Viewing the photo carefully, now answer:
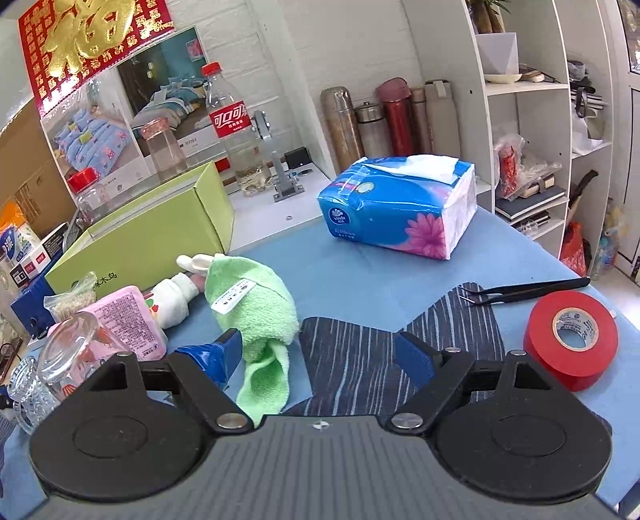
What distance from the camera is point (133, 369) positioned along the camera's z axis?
0.230ft

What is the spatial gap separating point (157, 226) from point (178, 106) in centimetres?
35.0

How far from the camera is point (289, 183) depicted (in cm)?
42.7

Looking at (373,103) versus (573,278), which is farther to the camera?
(373,103)

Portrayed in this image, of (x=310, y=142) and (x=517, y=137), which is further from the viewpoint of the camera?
(x=517, y=137)

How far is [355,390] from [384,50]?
665 mm

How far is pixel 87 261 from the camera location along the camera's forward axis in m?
0.297

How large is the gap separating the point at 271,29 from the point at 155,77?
0.261m

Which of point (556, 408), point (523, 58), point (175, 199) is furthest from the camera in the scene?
point (523, 58)

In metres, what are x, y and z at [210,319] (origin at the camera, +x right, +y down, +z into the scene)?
(-0.109, 0.057, 0.277)

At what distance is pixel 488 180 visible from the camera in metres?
0.538

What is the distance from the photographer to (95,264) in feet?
0.988

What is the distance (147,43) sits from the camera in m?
0.401

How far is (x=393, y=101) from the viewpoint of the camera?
55.6 centimetres

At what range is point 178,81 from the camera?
465mm

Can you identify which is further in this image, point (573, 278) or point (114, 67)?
point (114, 67)

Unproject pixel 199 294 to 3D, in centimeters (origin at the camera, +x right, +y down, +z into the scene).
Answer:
(-13.8, 3.7, 31.8)

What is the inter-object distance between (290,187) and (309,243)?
136 mm

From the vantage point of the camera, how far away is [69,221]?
0.521 m

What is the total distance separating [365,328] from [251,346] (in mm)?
84

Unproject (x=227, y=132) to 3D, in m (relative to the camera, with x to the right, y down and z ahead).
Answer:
(-0.149, -0.205, 0.428)

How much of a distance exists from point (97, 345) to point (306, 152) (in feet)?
1.644

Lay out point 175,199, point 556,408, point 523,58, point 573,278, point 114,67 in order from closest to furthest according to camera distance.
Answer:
1. point 556,408
2. point 573,278
3. point 175,199
4. point 114,67
5. point 523,58
